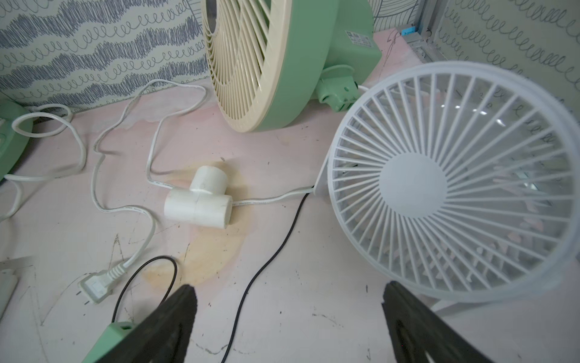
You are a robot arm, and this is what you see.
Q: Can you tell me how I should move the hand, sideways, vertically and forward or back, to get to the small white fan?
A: 86 millimeters to the right, 41 millimeters up and 32 millimeters forward to reach the small white fan.
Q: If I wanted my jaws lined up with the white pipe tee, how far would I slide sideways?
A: 86 millimeters to the left.
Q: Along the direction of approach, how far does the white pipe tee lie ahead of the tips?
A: The white pipe tee is 107 millimeters ahead.
